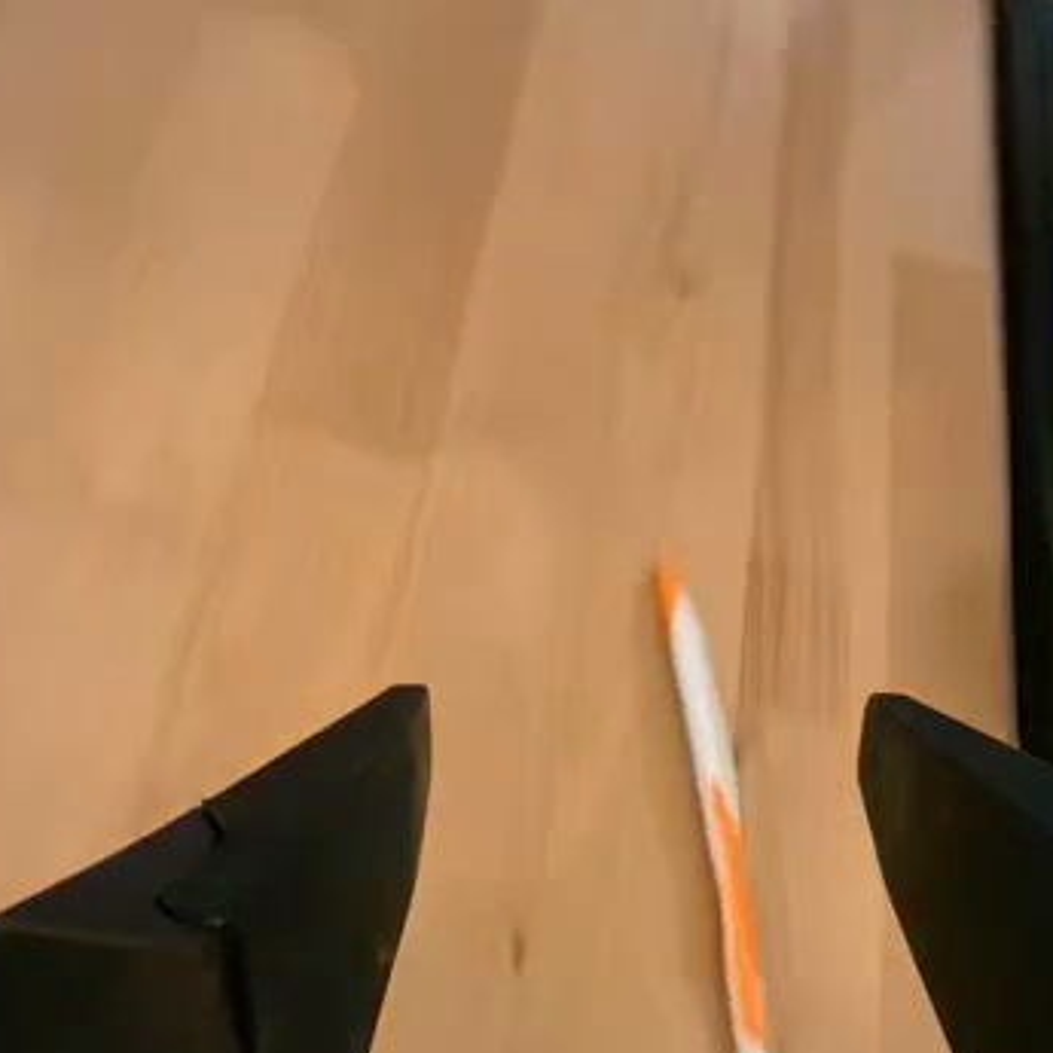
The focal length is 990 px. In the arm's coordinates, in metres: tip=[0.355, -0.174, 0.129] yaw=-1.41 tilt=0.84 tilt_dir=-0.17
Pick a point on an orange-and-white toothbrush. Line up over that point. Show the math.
Orange-and-white toothbrush: pixel (721, 822)
Going straight down, the gripper lands at: (393, 878)
Gap right in the image ≈ 0.081 m
Gap up in the image ≈ 0.016 m
Image right, in the arm's axes = (cos(yaw), sin(yaw)) = (cos(-1.41), sin(-1.41)) = (0.160, -0.987)
Image up, in the arm's axes = (-sin(yaw), cos(yaw)) = (0.987, 0.160)
Move = gap right × image right + gap up × image up = 0.081 × (0.160, -0.987) + 0.016 × (0.987, 0.160) = (0.029, -0.077) m
Target = tip + move = (0.355, -0.174) + (0.029, -0.077) = (0.384, -0.251) m
Distance to move = √(0.029² + (-0.077)²) = 0.082 m
Lined up before the move (within 0.02 m)? 0.082 ≥ 0.02, so no
